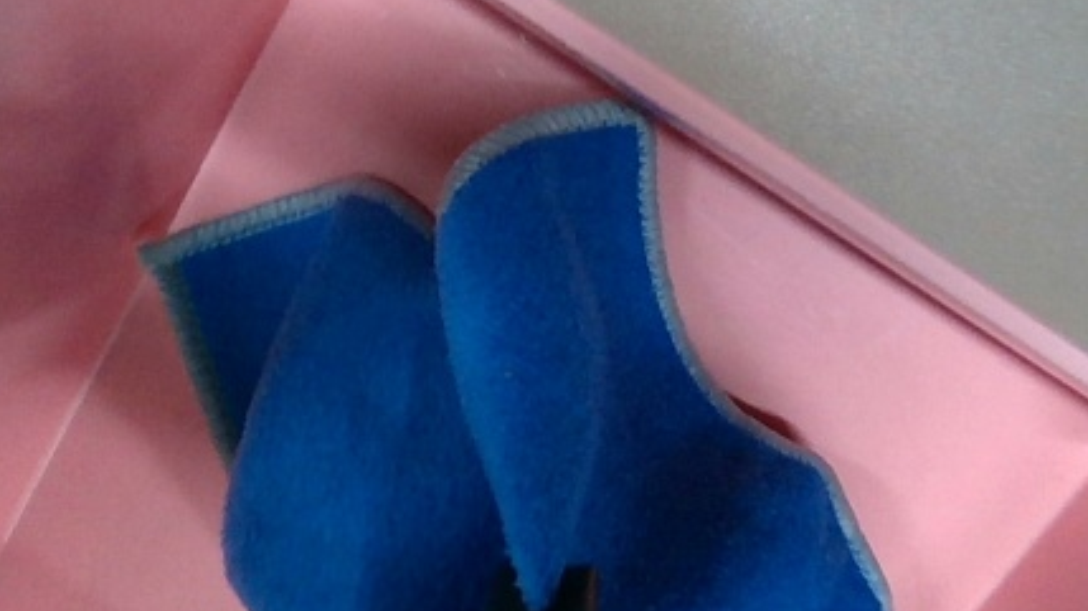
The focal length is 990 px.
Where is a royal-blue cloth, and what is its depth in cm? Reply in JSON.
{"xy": [490, 394], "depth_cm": 14.6}
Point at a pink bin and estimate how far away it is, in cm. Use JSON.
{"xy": [176, 19], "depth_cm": 17.5}
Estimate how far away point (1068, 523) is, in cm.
23.7
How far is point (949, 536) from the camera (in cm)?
24.5
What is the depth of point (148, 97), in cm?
18.4
